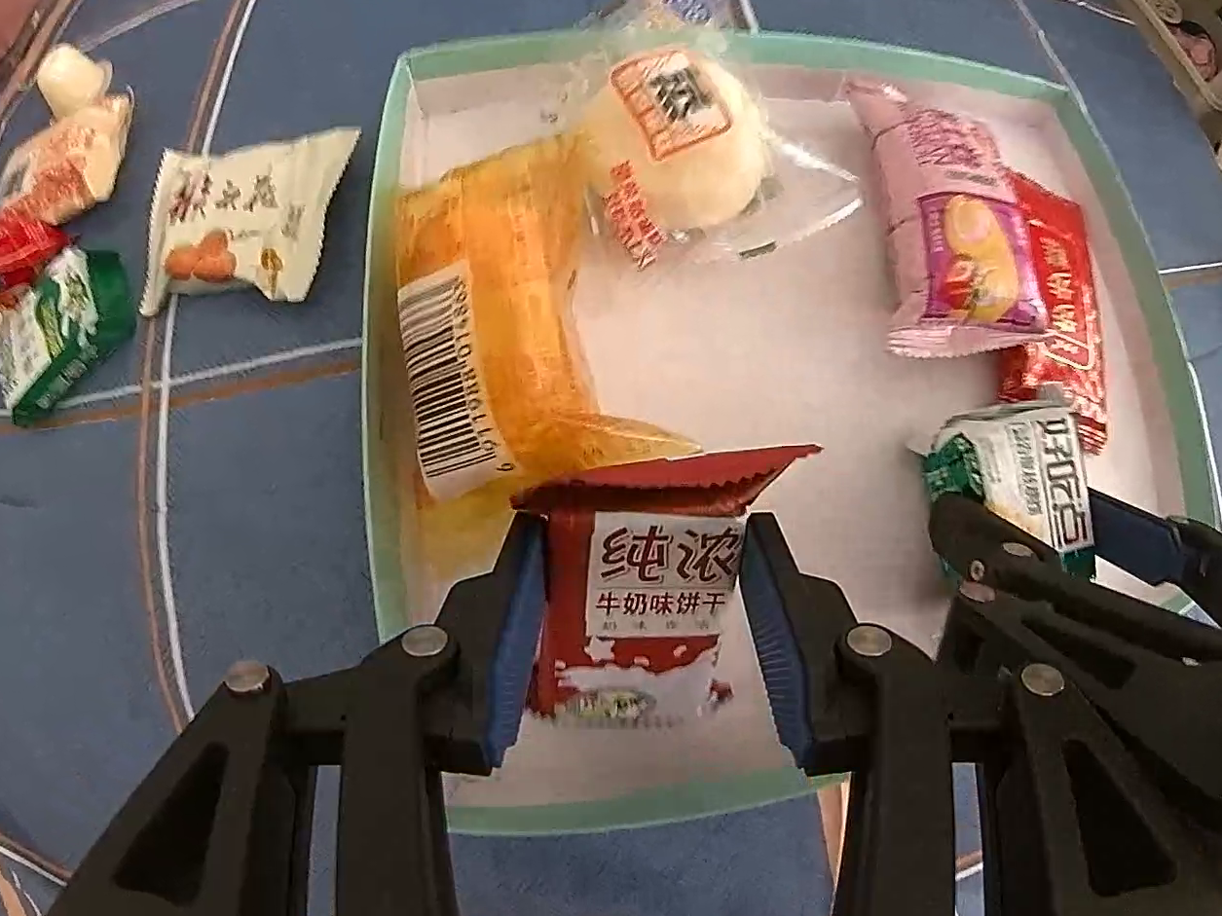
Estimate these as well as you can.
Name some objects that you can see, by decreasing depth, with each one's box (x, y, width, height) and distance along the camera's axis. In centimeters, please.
- cream snack packet: [139, 128, 221, 189]; 16.2 cm
- pink snack packet: [844, 78, 205, 279]; 15.7 cm
- orange snack packet: [395, 136, 303, 371]; 12.2 cm

